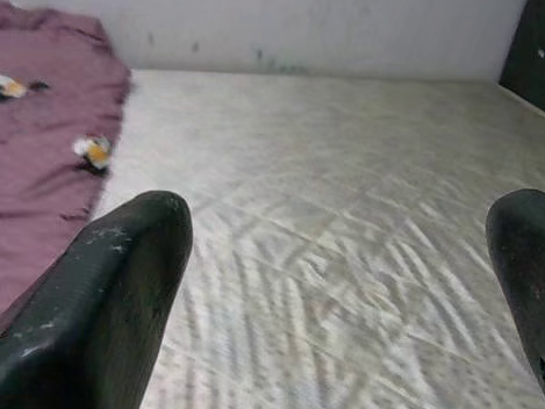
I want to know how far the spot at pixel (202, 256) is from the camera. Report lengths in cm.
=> 70.8 cm
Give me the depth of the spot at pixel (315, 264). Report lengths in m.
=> 0.714 m
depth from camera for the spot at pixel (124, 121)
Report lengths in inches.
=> 40.9 in
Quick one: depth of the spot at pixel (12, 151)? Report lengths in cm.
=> 83.8 cm
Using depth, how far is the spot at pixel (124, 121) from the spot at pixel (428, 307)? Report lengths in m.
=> 0.732 m
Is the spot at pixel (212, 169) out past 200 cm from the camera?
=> no
